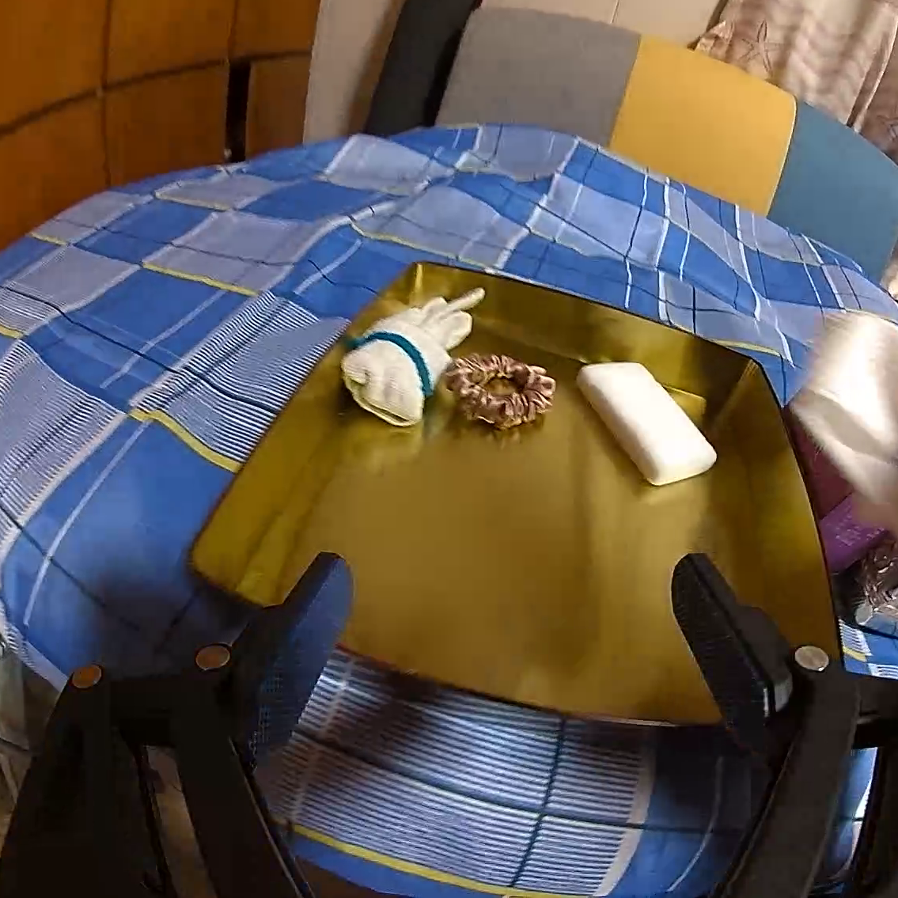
Question: If this image were mirrored left-to-right, would the white sponge then be to the left or right of the pink scrunchie?
Answer: left

Question: Which is horizontally closer to the image's left edge, the pink scrunchie or the white sponge?
Answer: the pink scrunchie

